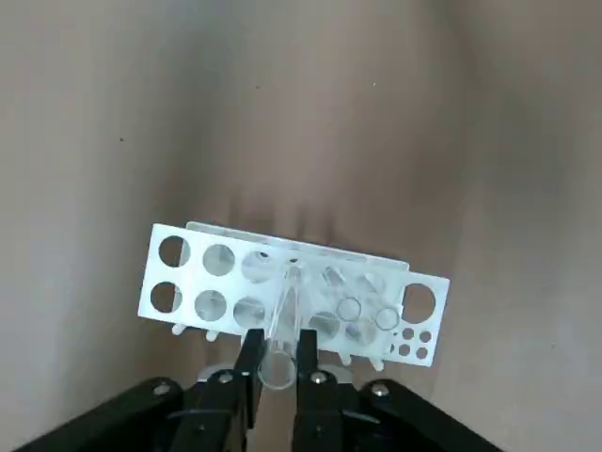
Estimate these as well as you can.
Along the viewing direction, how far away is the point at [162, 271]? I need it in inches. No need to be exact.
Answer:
~10 in
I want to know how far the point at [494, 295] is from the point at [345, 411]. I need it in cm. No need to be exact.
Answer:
~33 cm
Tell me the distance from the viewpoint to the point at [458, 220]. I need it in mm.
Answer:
~369 mm
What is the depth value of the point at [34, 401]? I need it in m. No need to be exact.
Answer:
~0.36 m
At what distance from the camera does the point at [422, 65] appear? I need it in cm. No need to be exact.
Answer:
~36 cm
